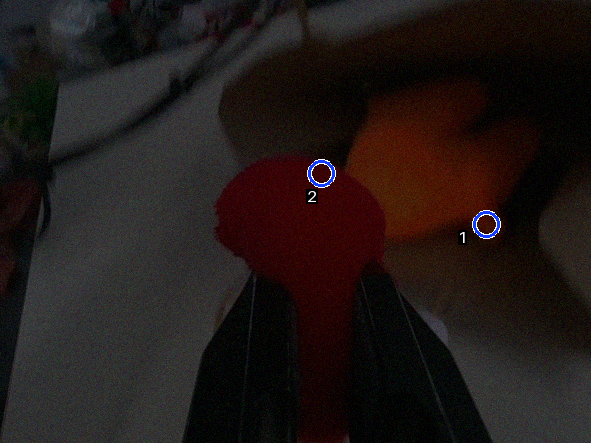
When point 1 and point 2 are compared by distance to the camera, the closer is point 2.
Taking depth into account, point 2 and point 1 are 0.134 m apart.
